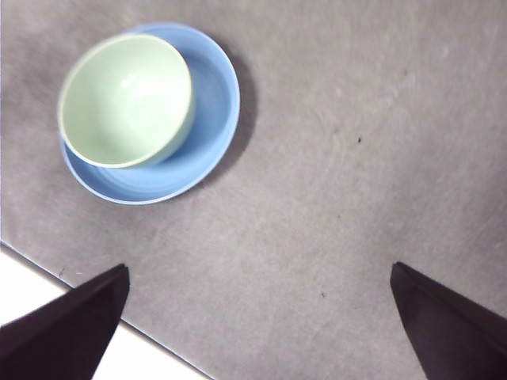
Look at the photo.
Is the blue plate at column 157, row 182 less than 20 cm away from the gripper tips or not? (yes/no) No
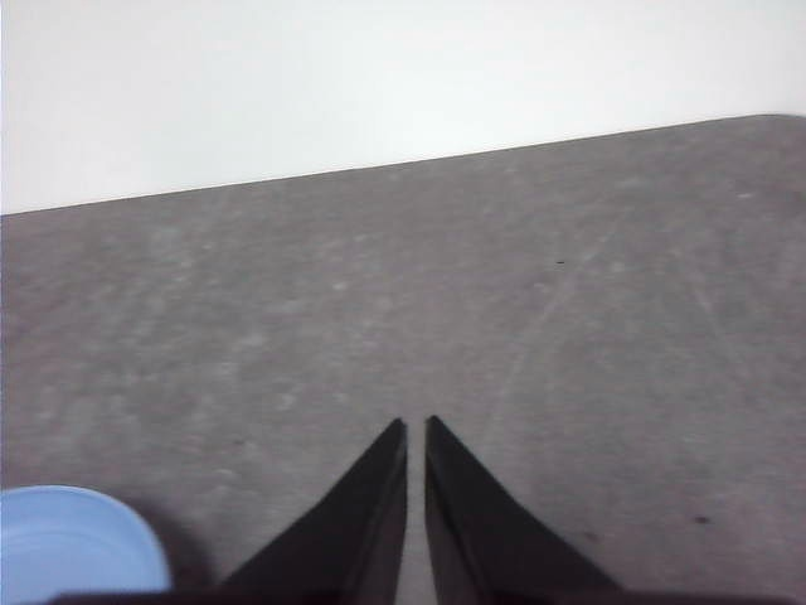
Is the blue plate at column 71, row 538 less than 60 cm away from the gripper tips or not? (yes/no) Yes
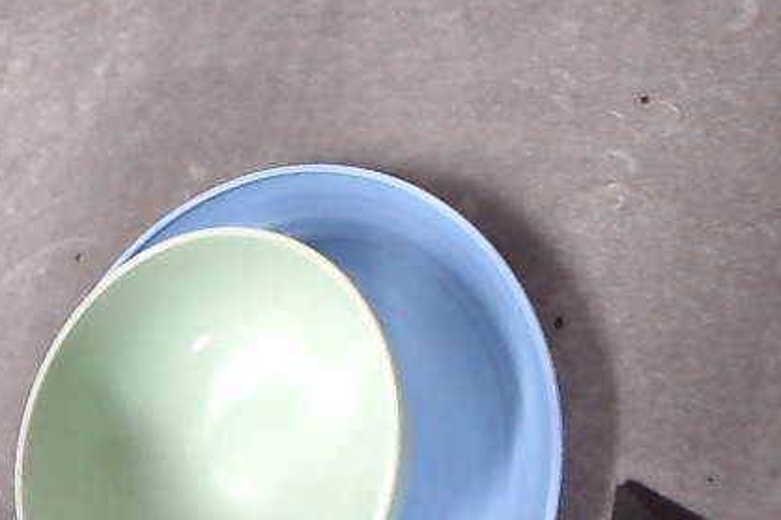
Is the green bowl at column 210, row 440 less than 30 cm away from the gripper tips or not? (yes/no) Yes
